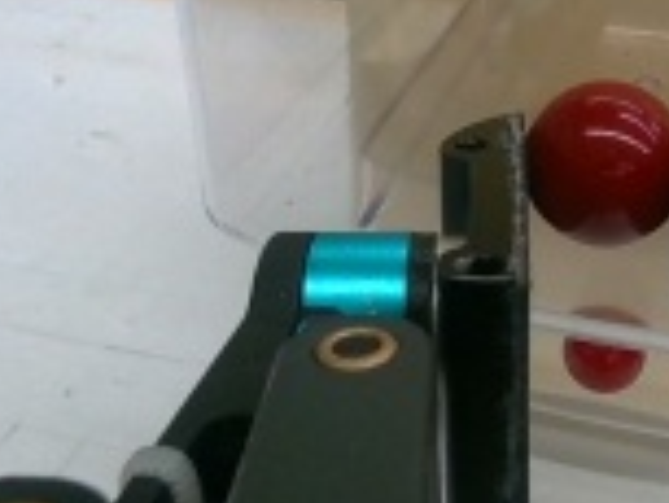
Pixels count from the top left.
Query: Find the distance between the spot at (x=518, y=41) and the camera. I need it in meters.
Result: 0.126 meters.
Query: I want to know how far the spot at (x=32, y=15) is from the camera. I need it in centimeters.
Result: 47.5 centimeters.
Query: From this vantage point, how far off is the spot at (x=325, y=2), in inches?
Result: 5.3 inches.
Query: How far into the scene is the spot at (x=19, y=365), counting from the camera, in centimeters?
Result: 28.2 centimeters.
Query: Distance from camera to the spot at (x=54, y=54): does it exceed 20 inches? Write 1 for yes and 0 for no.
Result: 0
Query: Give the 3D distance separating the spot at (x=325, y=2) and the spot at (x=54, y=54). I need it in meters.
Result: 0.331 meters.
